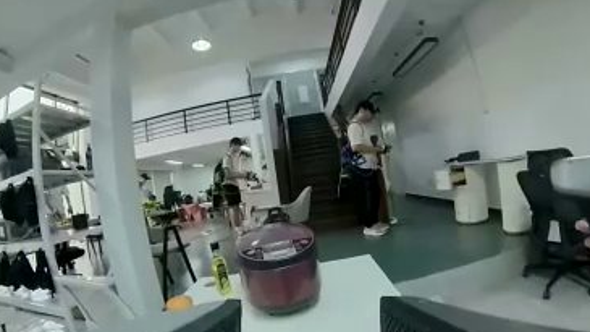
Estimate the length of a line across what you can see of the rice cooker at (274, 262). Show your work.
Real span ≈ 21.9 cm
Edge pixels: (238, 265), (317, 259)
Span in pixels = √((317 - 238)² + (265 - 259)²) = 79 px
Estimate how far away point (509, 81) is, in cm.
203.0
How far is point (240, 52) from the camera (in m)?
5.89
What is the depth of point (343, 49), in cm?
404.6
